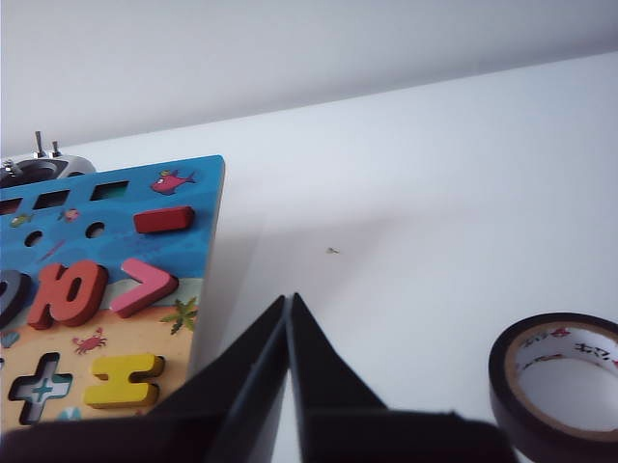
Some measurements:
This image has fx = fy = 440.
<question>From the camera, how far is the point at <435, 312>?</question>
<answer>Approx. 233 mm</answer>
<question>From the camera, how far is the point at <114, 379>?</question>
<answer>Approx. 208 mm</answer>
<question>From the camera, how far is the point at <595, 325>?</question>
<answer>Approx. 181 mm</answer>
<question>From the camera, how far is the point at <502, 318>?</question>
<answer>Approx. 221 mm</answer>
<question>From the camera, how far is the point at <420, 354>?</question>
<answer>Approx. 213 mm</answer>
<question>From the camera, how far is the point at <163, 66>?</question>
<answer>Approx. 561 mm</answer>
